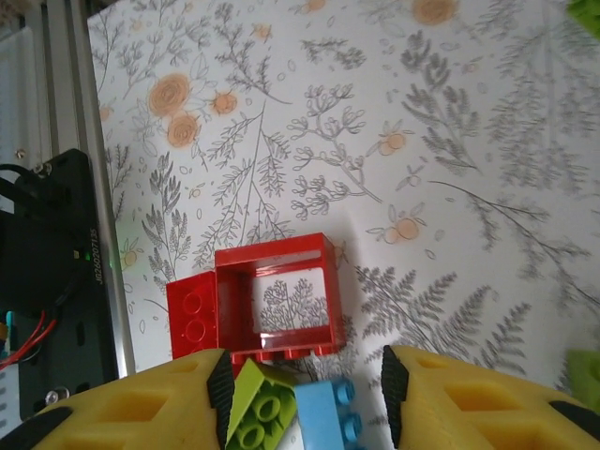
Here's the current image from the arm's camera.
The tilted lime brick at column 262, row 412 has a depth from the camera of 19 cm.
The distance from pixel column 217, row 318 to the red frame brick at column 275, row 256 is 5 cm.
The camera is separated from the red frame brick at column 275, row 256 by 20 cm.
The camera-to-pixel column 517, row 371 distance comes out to 18 cm.
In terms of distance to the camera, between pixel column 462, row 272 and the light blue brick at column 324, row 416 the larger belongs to pixel column 462, row 272.
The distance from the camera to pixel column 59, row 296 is 25 cm.
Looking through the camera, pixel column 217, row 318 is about 20 cm away.
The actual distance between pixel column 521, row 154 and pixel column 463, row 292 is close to 9 cm.
